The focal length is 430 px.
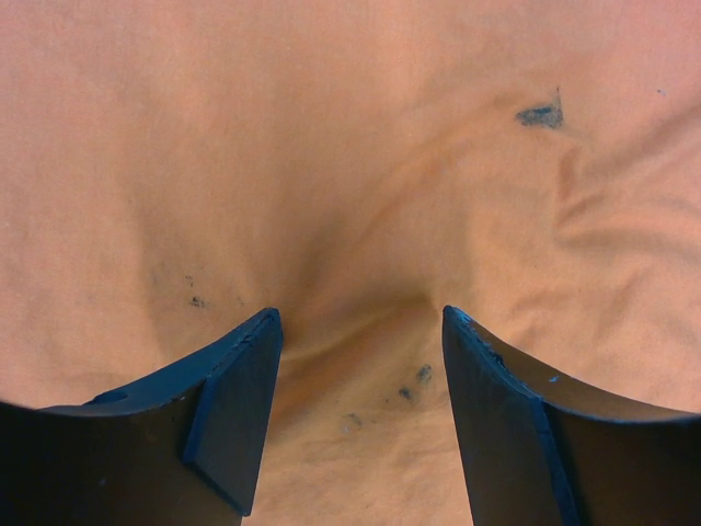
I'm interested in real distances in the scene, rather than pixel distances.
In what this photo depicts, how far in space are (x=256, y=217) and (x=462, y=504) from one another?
13.3 cm

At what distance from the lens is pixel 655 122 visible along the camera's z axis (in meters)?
0.165

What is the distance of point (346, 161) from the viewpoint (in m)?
0.150

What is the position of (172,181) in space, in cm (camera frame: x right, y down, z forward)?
(-6.1, -2.7, 14.1)

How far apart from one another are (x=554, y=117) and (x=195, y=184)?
0.133 metres

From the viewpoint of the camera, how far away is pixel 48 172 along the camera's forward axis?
0.136m

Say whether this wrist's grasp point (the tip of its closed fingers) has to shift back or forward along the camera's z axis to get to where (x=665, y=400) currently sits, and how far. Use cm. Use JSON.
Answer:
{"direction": "forward", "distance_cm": 2.5}

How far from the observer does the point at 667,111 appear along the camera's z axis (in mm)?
165

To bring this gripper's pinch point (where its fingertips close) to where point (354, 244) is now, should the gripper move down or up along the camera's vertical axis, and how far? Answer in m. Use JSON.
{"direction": "up", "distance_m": 0.026}

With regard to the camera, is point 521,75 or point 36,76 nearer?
point 36,76

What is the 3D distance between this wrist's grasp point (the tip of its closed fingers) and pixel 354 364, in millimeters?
18

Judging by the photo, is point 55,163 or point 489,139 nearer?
point 55,163

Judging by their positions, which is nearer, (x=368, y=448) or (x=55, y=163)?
(x=55, y=163)

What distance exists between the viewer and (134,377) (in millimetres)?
143

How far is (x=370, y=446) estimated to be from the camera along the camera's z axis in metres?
0.157

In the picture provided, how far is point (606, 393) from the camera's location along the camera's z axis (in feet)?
0.252

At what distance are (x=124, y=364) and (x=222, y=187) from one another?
0.223 ft

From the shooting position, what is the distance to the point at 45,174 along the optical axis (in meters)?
0.136

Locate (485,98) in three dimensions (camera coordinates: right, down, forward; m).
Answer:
(0.047, -0.061, 0.156)

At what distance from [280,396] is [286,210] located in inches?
2.56

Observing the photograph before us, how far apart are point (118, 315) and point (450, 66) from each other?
0.144 m

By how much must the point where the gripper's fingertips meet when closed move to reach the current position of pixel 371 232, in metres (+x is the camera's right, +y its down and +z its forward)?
(0.005, -0.030, 0.003)

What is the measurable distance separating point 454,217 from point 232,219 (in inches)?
3.09

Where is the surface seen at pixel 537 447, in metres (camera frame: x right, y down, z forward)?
(0.029, 0.029, 0.068)

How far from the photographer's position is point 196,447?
0.077m
